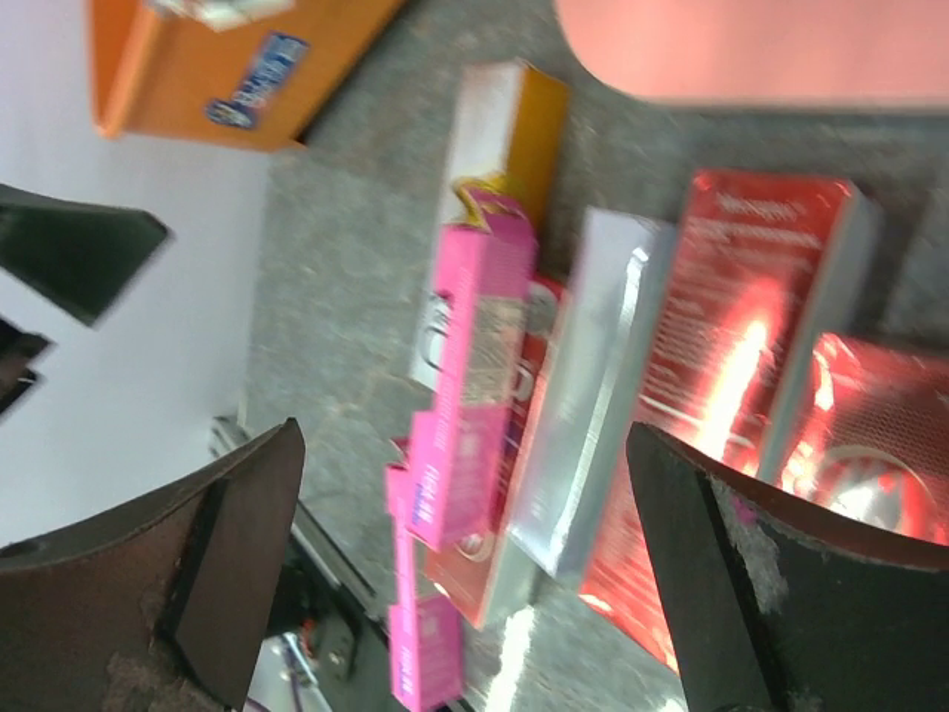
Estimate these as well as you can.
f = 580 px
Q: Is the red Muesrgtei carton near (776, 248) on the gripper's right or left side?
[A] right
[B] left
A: A
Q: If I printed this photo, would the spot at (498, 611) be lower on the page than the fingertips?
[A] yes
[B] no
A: A
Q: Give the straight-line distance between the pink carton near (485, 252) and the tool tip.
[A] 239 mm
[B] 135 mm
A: B
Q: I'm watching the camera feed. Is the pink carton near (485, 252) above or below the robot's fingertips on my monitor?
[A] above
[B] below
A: A
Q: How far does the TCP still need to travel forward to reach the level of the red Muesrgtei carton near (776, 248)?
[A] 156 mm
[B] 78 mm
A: B
